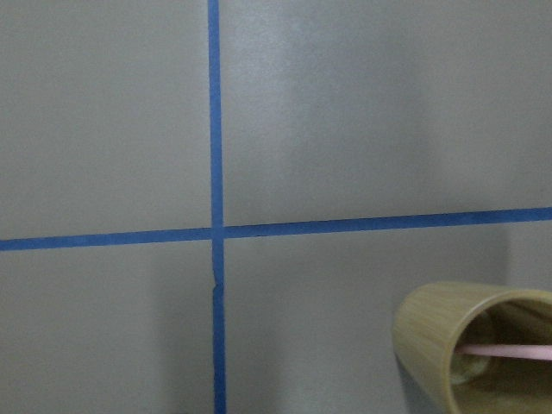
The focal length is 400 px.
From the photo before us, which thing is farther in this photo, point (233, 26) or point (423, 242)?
point (233, 26)

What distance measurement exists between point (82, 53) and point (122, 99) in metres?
0.061

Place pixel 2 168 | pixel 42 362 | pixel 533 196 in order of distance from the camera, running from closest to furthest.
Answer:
pixel 533 196 → pixel 42 362 → pixel 2 168

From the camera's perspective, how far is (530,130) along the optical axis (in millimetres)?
320

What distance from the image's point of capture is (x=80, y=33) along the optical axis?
36.9 centimetres

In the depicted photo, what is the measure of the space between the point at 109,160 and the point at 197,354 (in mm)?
183

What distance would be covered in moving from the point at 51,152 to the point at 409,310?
0.329m

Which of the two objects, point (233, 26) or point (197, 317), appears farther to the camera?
point (233, 26)

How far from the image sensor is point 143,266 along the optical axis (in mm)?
339

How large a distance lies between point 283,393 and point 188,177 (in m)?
0.194

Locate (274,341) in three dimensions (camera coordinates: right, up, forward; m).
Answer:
(-0.002, -0.110, 0.321)

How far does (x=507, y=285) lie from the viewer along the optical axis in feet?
1.014

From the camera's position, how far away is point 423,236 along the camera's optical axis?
1.046 ft

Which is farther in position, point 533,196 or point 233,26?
point 233,26

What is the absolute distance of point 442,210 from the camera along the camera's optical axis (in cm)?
32.0

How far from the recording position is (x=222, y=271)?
33.2 cm

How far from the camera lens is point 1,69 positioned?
1.222 ft

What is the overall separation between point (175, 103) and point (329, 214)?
0.167 meters

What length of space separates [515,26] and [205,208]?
30.0 centimetres

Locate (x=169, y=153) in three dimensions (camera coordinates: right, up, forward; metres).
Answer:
(-0.094, 0.046, 0.347)

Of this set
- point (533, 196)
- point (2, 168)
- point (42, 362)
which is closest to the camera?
point (533, 196)

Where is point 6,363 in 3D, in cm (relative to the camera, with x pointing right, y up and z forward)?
(-23.2, -13.6, 34.1)

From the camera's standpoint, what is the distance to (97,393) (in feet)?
1.084
